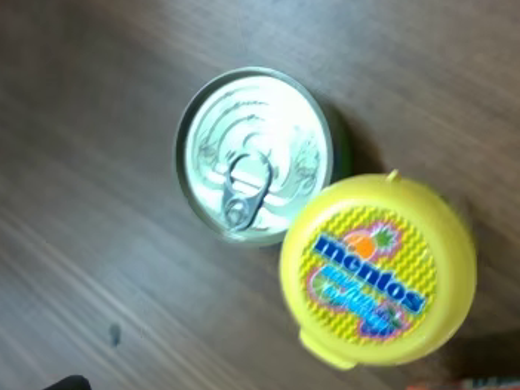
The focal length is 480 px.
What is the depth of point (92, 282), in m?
0.283
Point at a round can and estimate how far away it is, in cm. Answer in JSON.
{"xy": [260, 153], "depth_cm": 20.6}
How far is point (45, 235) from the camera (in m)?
0.290
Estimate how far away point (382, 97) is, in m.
0.218
